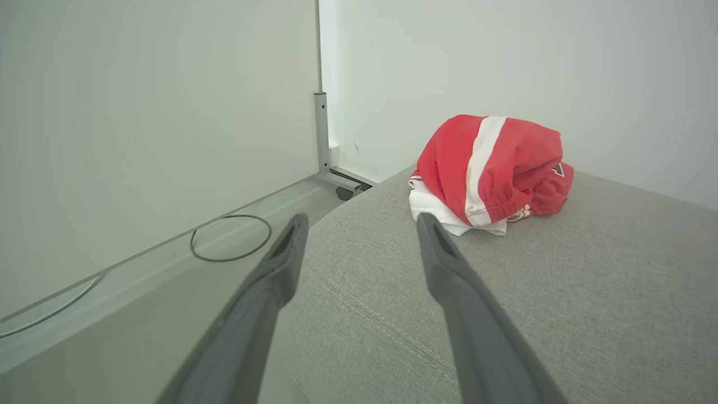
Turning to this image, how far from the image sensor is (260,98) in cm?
77.3

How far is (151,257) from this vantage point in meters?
0.775

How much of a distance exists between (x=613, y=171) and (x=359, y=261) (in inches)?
25.33

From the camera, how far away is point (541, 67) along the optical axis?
592mm

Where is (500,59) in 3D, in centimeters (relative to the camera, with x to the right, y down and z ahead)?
(33.8, -36.9, 63.6)

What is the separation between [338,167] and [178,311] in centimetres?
75.0

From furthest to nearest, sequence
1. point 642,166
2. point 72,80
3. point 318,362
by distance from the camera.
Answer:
point 642,166 > point 72,80 > point 318,362

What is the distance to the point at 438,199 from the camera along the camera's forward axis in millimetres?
323

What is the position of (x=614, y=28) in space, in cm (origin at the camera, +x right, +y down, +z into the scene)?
(49.5, -36.0, 49.2)

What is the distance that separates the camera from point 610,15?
489mm

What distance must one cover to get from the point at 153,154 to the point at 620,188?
2.969ft

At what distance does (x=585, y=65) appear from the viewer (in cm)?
54.2

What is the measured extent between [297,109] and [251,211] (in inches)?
14.87

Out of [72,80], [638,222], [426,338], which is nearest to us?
[426,338]

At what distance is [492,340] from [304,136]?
38.11 inches

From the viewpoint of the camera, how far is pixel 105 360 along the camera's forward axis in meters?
0.514

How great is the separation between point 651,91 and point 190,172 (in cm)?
103.4

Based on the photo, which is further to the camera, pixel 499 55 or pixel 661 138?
pixel 499 55

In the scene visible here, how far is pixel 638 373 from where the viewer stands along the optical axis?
7.38 inches

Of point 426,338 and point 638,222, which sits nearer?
point 426,338

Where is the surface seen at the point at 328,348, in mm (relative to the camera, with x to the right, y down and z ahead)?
(-32, 139, 276)

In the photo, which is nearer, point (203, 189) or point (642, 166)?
point (642, 166)

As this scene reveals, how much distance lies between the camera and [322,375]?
0.283 m
